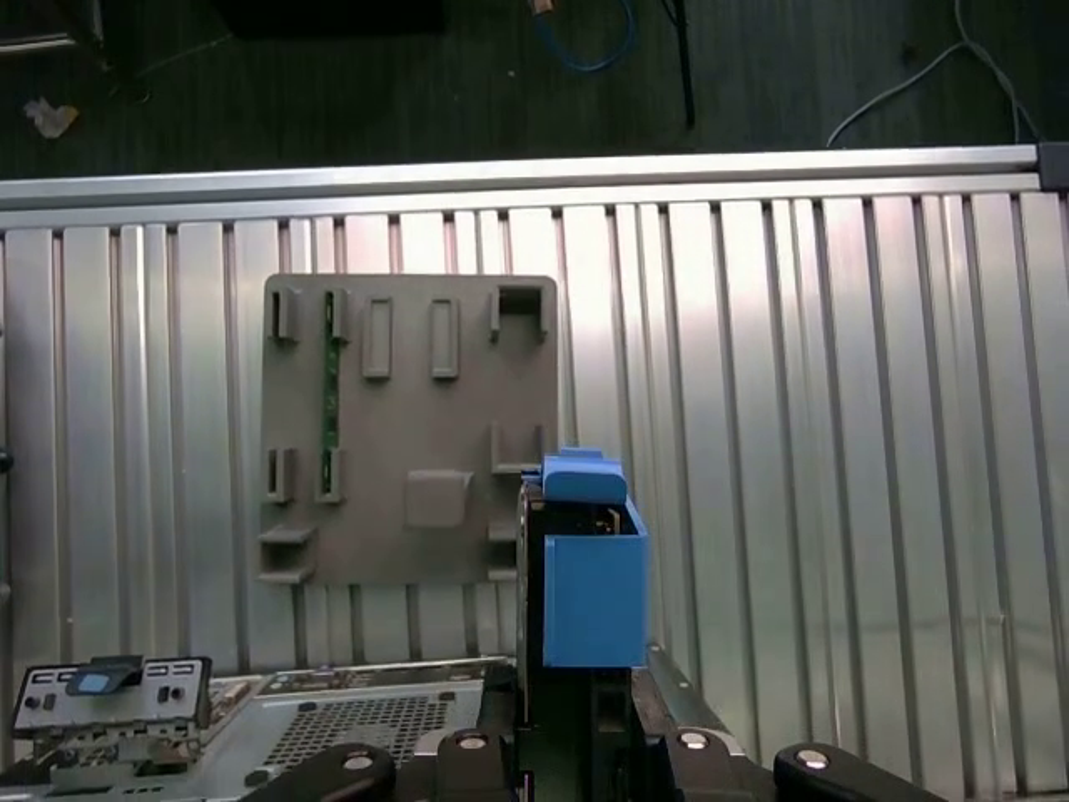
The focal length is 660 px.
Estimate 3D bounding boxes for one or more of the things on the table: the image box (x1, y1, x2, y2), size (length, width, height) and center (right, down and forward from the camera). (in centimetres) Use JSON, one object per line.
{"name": "gray plastic tray", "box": [259, 276, 558, 583], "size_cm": [21.3, 19.8, 14.5], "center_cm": [-8.2, 1.5, 39.8]}

